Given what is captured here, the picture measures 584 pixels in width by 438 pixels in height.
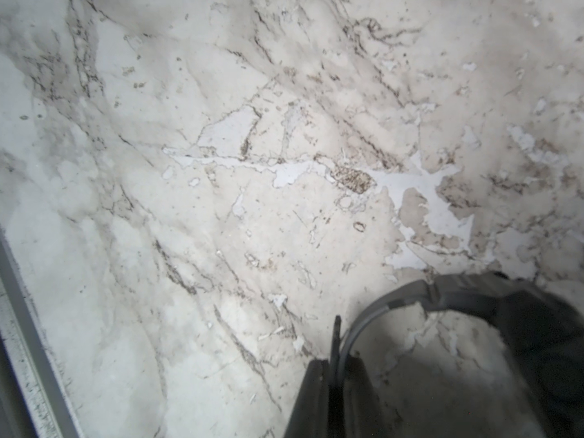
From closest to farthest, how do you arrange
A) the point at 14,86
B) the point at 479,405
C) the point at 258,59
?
1. the point at 479,405
2. the point at 258,59
3. the point at 14,86

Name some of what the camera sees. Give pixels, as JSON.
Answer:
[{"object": "black watch", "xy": [528, 312]}]

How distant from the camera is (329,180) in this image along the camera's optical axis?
0.388ft

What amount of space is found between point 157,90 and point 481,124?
152 millimetres

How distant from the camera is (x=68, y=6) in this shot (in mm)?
168

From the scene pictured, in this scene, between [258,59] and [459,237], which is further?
[258,59]

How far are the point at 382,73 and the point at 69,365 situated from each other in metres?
0.185

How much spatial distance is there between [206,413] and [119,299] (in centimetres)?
6.1

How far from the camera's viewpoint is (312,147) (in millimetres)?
122

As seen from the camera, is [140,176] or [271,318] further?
[140,176]

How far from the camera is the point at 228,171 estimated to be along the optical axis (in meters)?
0.131

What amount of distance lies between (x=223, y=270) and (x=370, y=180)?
7.3 centimetres

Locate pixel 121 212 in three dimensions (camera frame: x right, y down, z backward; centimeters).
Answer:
(-7.9, -0.3, -14.1)

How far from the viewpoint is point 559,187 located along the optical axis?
0.311 feet

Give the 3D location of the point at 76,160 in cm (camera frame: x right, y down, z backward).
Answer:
(-10.6, -2.7, -15.2)

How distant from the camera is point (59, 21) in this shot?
0.552ft

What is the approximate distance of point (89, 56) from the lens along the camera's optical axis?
160 mm

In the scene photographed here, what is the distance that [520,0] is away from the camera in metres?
0.108
